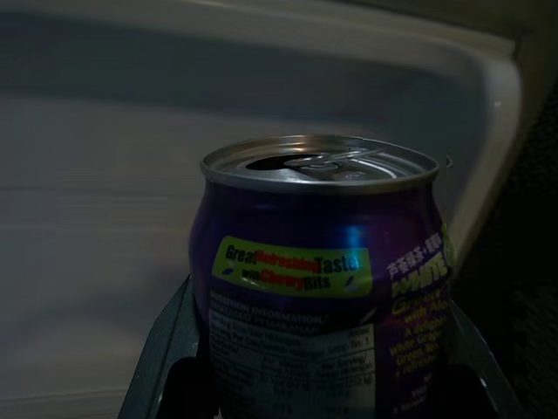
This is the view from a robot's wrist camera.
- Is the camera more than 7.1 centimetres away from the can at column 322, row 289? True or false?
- False.
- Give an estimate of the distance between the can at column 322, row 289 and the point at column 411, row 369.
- 2.5 centimetres.
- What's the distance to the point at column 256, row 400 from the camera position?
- 6.3 centimetres.
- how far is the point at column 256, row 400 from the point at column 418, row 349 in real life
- 3.0 centimetres.
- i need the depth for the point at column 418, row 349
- 6.2 centimetres.
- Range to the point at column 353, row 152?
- 8.6 centimetres.
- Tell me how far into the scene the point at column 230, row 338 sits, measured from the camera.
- 6.1 centimetres.
